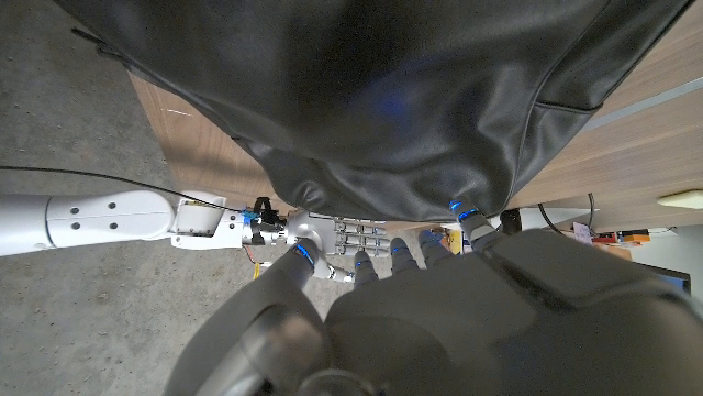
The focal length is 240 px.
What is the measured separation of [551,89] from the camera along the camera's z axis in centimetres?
17.9

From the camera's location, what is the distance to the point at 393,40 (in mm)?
134

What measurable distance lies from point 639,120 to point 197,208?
0.61 m

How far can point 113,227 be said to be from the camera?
1.158 feet

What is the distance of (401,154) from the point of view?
21.9cm

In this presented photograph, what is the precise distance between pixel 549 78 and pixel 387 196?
171mm

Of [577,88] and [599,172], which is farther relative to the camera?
[599,172]

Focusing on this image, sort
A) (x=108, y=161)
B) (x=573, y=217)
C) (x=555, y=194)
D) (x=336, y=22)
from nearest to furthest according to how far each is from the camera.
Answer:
(x=336, y=22) → (x=555, y=194) → (x=108, y=161) → (x=573, y=217)

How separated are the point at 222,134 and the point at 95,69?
2.280 ft

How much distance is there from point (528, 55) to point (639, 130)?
27.7cm

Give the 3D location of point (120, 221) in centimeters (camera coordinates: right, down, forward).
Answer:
(-34.0, 1.5, 35.6)

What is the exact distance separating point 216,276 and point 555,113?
86.6 cm

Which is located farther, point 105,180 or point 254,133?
point 105,180

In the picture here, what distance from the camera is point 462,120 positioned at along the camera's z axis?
0.630 ft

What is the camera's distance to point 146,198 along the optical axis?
1.219ft

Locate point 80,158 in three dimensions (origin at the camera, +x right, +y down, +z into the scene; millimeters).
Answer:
(-731, -127, 655)

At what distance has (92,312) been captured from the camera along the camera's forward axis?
24.58 inches

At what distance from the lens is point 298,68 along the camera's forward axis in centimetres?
13.7

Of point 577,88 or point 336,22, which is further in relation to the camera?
point 577,88

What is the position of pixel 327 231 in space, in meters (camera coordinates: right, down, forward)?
(-0.053, 0.041, 0.515)

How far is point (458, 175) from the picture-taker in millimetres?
252

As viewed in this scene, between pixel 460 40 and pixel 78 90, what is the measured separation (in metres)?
1.01

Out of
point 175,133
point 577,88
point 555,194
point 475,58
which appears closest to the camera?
point 475,58
